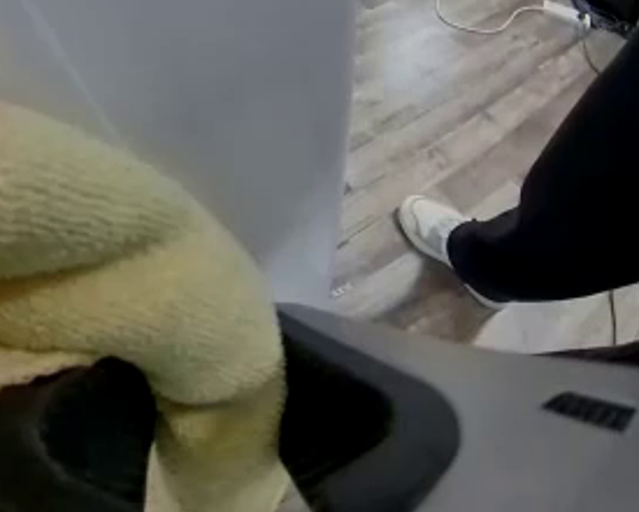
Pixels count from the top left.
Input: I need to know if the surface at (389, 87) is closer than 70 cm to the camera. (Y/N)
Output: N
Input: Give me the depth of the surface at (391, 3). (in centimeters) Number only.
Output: 116.5
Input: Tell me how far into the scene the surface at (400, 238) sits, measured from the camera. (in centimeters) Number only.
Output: 83.6
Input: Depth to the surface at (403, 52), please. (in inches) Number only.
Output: 41.6
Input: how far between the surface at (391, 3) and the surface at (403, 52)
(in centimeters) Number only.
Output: 31.4
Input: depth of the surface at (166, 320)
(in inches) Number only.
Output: 2.5
